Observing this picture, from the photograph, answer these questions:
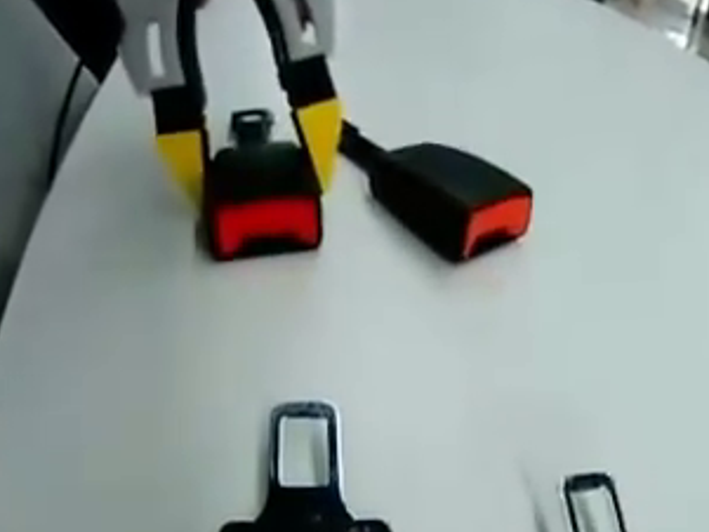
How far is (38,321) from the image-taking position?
0.19 metres

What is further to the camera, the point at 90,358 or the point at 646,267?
the point at 646,267

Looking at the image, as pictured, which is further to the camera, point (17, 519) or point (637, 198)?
point (637, 198)

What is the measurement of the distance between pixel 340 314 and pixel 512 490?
95 millimetres

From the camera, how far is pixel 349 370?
0.18 meters

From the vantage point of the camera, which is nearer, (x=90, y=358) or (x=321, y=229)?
(x=90, y=358)

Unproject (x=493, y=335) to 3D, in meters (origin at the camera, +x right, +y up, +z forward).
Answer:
(0.057, -0.026, 0.196)

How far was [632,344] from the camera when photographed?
0.653 feet

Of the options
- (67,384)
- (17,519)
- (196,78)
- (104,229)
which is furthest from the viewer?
(104,229)

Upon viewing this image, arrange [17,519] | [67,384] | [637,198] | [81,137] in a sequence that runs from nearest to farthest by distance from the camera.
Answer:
[17,519] → [67,384] → [637,198] → [81,137]

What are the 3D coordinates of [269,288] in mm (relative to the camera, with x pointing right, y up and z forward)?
(-36, -9, 210)

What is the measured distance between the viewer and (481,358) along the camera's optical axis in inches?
7.35

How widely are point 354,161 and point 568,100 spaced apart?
0.26m

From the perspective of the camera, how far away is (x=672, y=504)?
5.59 inches

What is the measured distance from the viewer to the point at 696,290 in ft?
0.77

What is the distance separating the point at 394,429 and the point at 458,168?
0.13m

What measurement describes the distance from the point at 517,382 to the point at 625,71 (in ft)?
1.92

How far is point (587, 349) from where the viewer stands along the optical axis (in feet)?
0.64

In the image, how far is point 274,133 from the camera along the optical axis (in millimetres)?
323

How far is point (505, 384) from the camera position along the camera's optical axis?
0.18 meters

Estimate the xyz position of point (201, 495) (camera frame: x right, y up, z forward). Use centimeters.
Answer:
(-4.7, -7.1, 13.8)

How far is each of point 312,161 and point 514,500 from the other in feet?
0.56

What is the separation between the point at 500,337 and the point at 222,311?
114 mm
